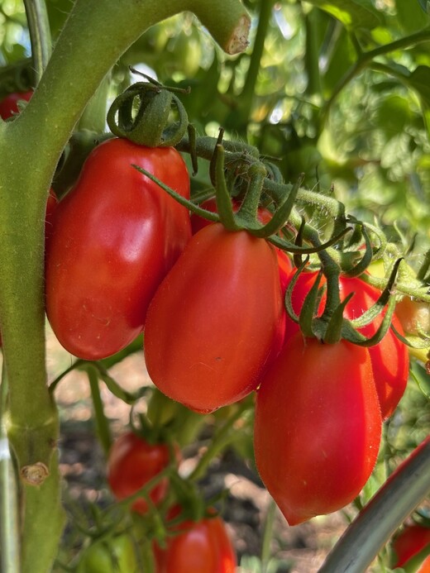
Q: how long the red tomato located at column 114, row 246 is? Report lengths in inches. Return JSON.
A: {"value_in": 2.6}
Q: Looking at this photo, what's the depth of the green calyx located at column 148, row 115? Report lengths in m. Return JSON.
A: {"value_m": 0.287}
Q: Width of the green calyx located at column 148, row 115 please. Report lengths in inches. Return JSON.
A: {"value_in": 0.9}
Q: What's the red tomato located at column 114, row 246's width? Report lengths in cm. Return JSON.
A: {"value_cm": 3.8}
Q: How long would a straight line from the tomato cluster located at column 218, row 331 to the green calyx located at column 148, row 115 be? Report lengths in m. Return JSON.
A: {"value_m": 0.068}
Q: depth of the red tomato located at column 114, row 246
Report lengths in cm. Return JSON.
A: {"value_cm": 28.6}
